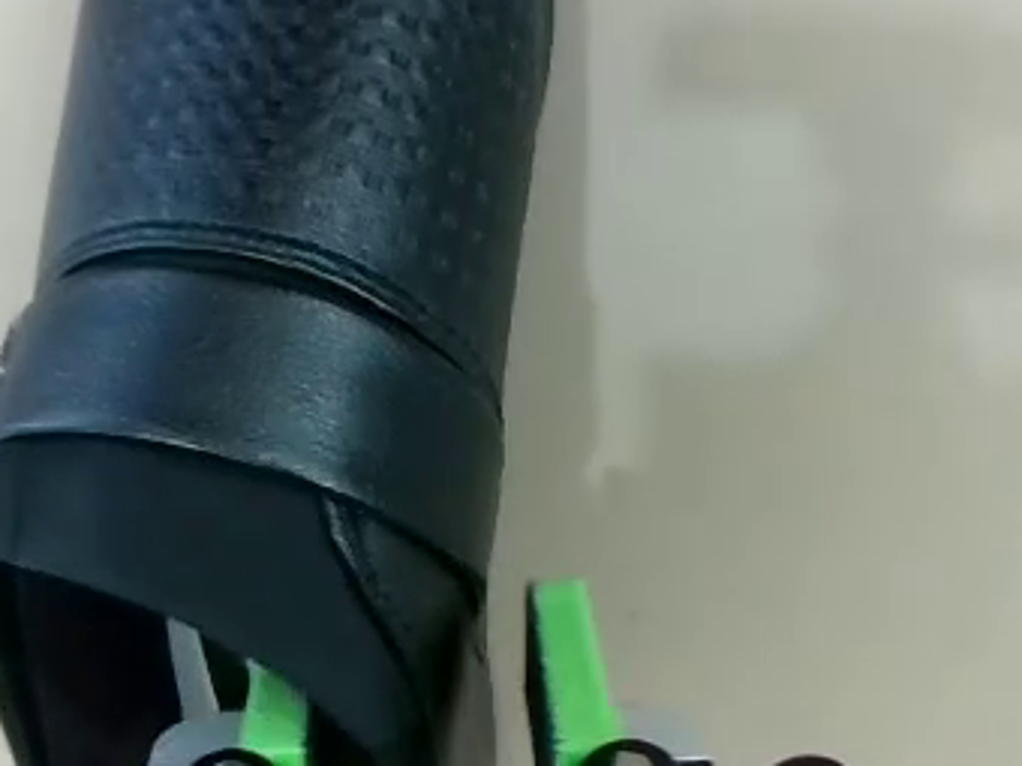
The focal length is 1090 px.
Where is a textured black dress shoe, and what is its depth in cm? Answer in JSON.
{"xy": [238, 425], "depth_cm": 11.2}
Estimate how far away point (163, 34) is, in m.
0.14
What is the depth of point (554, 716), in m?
0.11
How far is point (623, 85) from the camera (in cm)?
18.6
